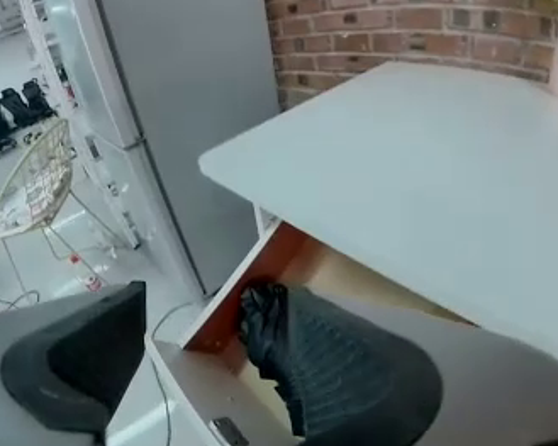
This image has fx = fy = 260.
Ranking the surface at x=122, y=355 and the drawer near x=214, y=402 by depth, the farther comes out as the drawer near x=214, y=402.
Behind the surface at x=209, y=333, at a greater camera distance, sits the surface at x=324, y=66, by thirty-three centimetres.
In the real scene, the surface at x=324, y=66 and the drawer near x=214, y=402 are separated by eighty-two centimetres, point to point.
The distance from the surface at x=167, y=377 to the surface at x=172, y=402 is sixty-five centimetres.
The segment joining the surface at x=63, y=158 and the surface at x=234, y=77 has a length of seventy-five centimetres.
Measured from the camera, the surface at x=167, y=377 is twenty-eight centimetres away.
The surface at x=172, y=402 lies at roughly seventy-four centimetres from the camera.
